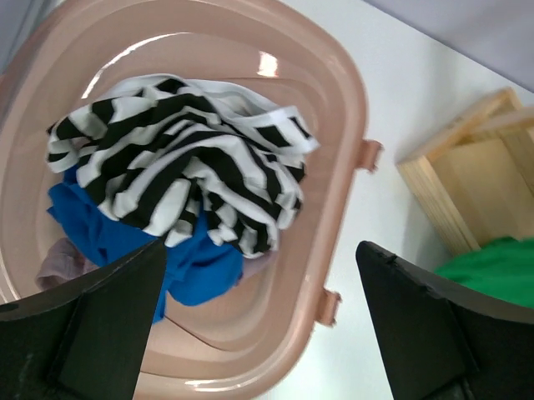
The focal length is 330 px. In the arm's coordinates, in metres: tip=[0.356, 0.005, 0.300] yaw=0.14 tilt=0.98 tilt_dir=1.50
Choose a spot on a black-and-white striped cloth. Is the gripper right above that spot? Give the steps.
Black-and-white striped cloth: pixel (175, 145)
Spot straight below the gripper: (213, 237)
Error right in the picture ≈ -0.038 m
Error up in the picture ≈ 0.075 m
Picture right, in the arm's axes = (cos(yaw), sin(yaw)) = (cos(0.14), sin(0.14)) = (0.990, 0.140)
Picture up, in the arm's axes = (-sin(yaw), cos(yaw)) = (-0.140, 0.990)
Move = error right * picture right + error up * picture up = -0.038 * (0.990, 0.140) + 0.075 * (-0.140, 0.990) = (-0.048, 0.069) m
Goal = tip + move = (0.356, 0.005) + (-0.048, 0.069) = (0.308, 0.074) m
Distance to move = sqrt((-0.048)^2 + 0.069^2) = 0.084 m
Lined up (within 0.02 m)? 0.084 >= 0.02, so no
